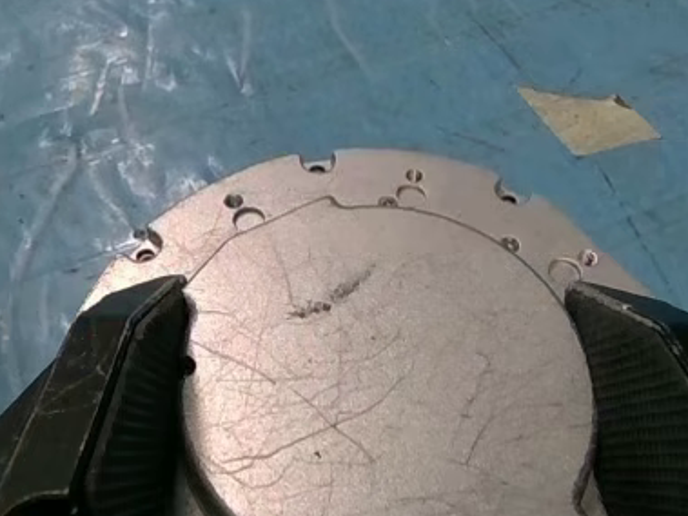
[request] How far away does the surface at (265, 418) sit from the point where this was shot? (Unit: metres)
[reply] 0.089 m
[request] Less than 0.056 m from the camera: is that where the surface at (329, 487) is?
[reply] No
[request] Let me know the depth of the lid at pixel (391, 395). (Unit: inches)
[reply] 3.6 in
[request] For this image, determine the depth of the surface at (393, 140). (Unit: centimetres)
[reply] 18.5 cm
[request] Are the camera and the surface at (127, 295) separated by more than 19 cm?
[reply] No
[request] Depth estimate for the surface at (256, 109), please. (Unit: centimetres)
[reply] 18.9 cm
